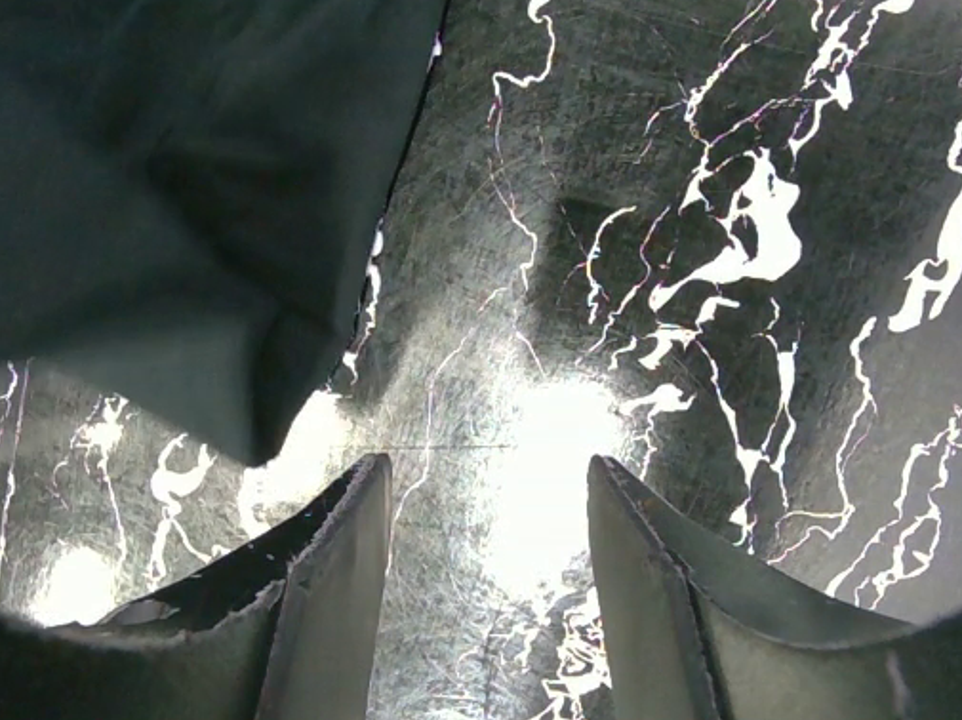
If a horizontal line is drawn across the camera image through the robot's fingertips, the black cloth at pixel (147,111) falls above it.
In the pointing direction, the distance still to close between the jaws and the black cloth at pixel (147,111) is 17.2cm.
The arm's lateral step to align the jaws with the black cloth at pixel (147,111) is 12.7cm left.
